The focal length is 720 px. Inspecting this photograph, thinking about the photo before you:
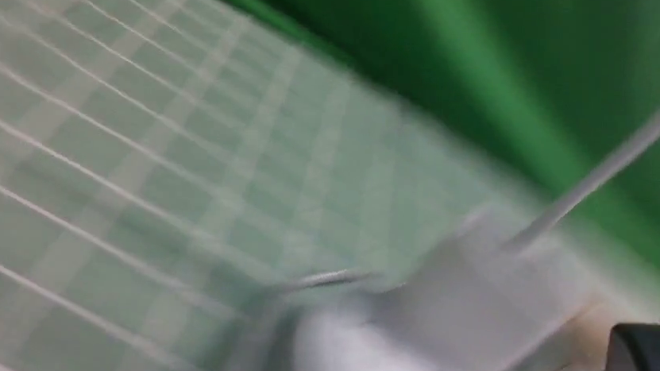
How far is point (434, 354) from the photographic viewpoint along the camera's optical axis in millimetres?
331

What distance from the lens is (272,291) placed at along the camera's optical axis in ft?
1.176

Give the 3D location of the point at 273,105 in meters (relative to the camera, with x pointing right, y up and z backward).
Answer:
(-0.040, 0.057, -0.519)

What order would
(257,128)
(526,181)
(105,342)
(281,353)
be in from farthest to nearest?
(526,181), (257,128), (281,353), (105,342)

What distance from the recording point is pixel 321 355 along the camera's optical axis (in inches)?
11.74

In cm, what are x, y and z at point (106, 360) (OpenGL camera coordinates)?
(-8.1, -6.4, -27.0)

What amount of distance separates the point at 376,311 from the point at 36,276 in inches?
5.85

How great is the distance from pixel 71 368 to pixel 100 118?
159mm

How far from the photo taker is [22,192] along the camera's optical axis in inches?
12.12

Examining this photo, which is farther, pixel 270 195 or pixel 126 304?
pixel 270 195

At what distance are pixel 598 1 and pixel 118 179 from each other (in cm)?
41.3

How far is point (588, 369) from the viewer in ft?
1.417

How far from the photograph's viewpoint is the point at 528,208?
26.81 inches

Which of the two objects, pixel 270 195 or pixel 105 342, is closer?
pixel 105 342

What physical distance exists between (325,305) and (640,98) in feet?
1.334

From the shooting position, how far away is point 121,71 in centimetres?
43.0

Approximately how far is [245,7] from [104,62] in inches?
8.42

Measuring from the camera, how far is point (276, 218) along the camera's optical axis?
1.349 feet

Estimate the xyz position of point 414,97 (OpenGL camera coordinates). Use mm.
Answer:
(77, 81, -651)

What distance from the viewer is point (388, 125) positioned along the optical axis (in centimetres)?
63.2

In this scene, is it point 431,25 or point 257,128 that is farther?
point 431,25

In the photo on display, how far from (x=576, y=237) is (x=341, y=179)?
30.1cm

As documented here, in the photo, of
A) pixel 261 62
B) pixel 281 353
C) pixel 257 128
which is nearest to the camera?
pixel 281 353
